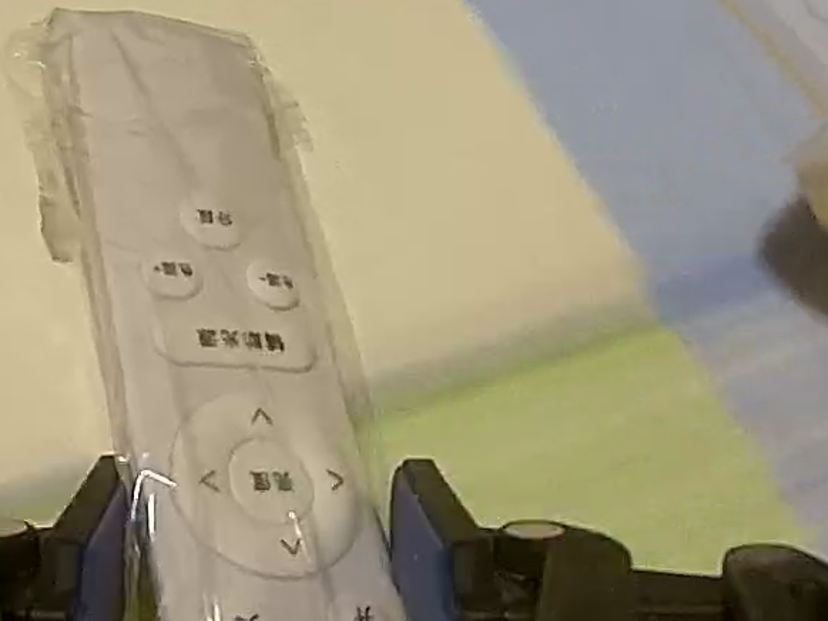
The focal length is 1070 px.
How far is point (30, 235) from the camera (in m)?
0.206
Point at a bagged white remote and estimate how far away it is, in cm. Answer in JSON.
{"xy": [280, 616], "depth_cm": 13.6}
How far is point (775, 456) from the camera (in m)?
0.173
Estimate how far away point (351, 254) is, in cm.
20.3
